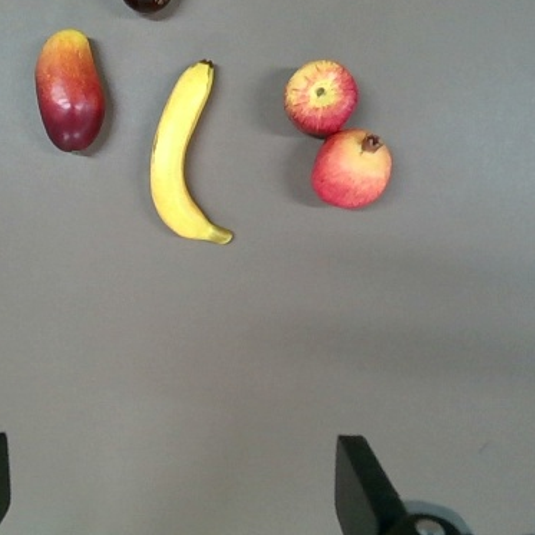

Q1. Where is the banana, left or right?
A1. left

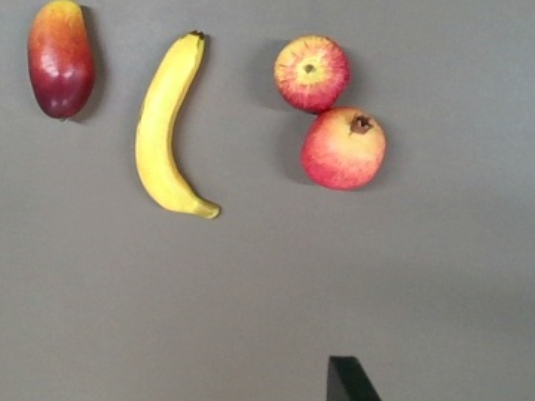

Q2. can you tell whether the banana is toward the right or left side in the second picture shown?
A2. left

